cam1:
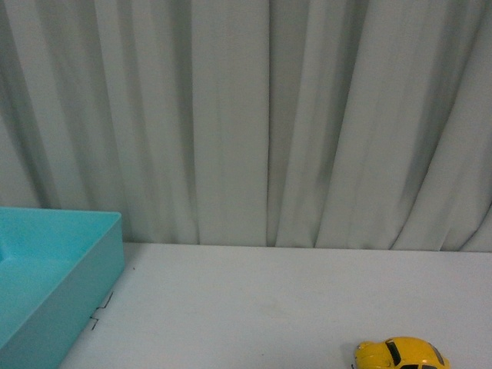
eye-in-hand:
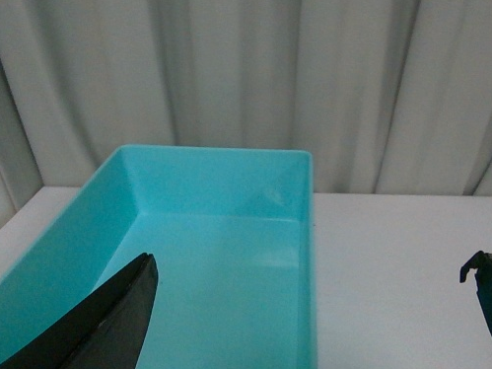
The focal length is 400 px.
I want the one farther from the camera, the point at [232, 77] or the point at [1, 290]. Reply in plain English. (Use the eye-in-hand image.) Probably the point at [232, 77].
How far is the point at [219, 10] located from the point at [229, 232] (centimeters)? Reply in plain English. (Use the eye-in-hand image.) About 26 centimeters apart.
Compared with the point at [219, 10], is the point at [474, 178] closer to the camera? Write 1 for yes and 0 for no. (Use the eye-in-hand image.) 0
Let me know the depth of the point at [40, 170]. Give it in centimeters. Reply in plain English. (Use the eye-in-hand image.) That's 60 centimeters.
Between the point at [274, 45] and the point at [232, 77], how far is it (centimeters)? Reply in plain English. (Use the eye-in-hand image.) Close to 6 centimeters.
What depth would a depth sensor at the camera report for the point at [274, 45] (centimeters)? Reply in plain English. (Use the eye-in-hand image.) 46 centimeters or so.
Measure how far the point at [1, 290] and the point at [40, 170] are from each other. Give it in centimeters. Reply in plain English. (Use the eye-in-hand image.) Somewhere around 34 centimeters.
